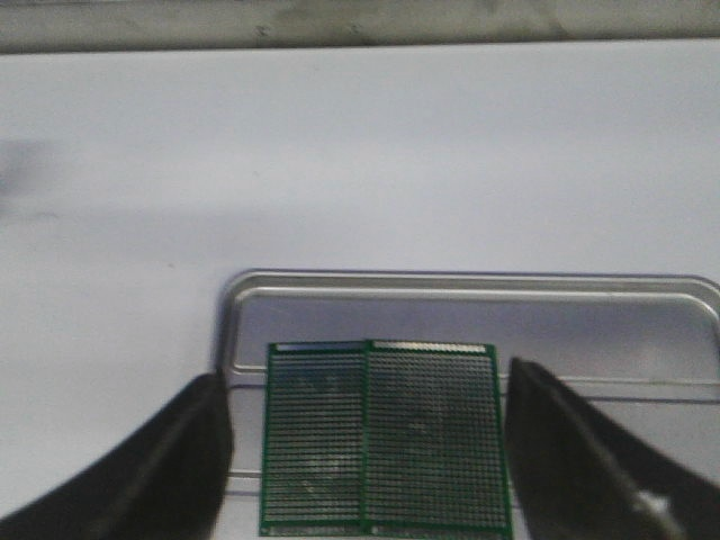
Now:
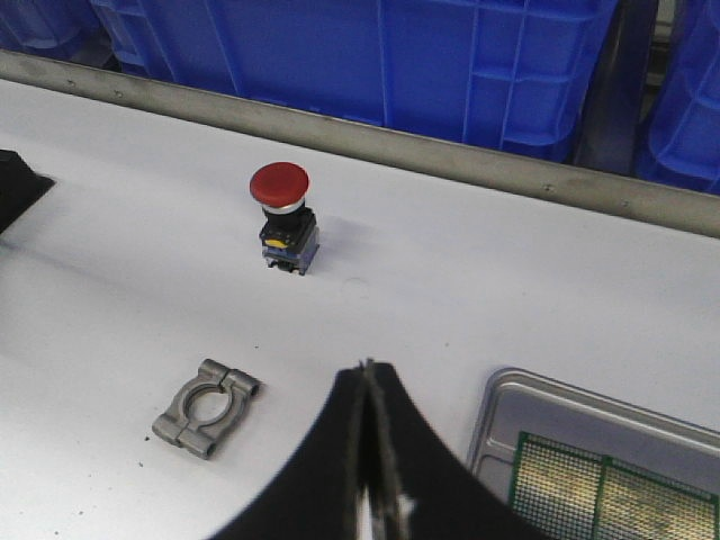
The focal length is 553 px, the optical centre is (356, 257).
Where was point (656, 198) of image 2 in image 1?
[383, 11]
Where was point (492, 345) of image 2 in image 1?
[225, 250]
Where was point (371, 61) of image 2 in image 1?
out of view
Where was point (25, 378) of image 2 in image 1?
out of view
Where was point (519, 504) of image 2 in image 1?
[275, 433]
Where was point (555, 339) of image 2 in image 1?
[297, 218]
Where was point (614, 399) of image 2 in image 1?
[366, 271]
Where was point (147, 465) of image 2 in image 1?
out of view
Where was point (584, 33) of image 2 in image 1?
out of view
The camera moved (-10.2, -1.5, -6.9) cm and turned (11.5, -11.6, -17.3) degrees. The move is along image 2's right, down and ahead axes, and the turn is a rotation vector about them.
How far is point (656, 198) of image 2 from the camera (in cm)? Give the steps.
Match in image 1: (383, 11)
Lens distortion: small
With the camera's turn undone = (383, 11) rotated by (-11.5, 11.6, 17.3) degrees = (546, 161)
Shift in x = 546 − 656 = -110 px
Pixels from centre = 546 − 356 = 190 px
Depth = (focal length × move right − pixels from centre × move ahead) ÷ shift = (553 × (-10.2) − 190 × (-6.9)) ÷ (-110) = (-5640.6 − (-1311)) ÷ (-110) = -4329.6 ÷ (-110) = 39.4 cm
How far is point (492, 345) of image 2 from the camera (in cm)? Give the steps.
Match in image 1: (225, 250)
Lens distortion: small
With the camera's turn undone = (225, 250) rotated by (-11.5, 11.6, 17.3) degrees = (328, 338)
Shift in x = 328 − 492 = -164 px
Pixels from centre = 328 − 356 = -28 px
Depth = (focal length × move right − pixels from centre × move ahead) ÷ shift = (553 × (-10.2) − (-28) × (-6.9)) ÷ (-164) = (-5640.6 − 193.2) ÷ (-164) = -5833.8 ÷ (-164) = 35.6 cm
